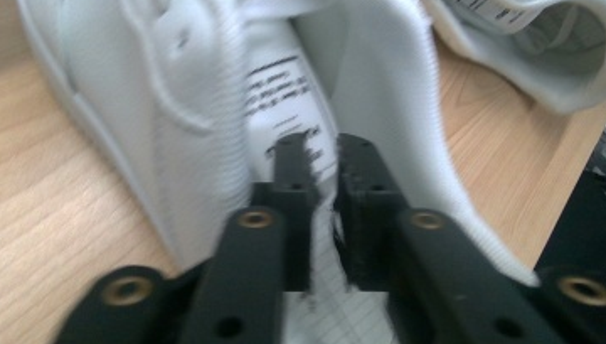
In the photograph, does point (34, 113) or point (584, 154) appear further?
point (584, 154)

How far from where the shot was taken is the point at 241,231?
0.072 metres

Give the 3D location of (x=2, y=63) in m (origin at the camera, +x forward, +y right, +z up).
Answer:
(0.153, -0.128, 0.046)

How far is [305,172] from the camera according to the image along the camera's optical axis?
0.301 feet

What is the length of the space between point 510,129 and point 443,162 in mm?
189

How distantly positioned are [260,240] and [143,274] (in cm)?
2.1

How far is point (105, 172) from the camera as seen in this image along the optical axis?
6.03 inches

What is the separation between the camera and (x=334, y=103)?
0.131m

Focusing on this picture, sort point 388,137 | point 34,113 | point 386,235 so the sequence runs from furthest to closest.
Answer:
point 34,113, point 388,137, point 386,235

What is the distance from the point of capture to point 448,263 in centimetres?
6.3

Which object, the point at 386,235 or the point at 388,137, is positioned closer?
the point at 386,235

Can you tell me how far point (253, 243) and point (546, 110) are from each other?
0.968 feet

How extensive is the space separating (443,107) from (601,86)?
9.5cm

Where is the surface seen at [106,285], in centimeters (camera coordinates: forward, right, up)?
(6.1, -3.3, -1.9)

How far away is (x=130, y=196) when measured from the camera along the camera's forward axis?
6.05 inches

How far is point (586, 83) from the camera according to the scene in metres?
0.243

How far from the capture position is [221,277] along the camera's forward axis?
0.060 metres

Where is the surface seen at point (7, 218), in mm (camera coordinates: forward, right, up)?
(135, -111, -17)

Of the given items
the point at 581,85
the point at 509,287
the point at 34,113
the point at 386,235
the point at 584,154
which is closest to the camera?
the point at 509,287

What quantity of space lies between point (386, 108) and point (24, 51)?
0.159 m

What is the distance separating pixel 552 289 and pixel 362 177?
4.3 centimetres

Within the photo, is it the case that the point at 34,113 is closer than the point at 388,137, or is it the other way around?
the point at 388,137

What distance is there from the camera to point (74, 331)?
53mm
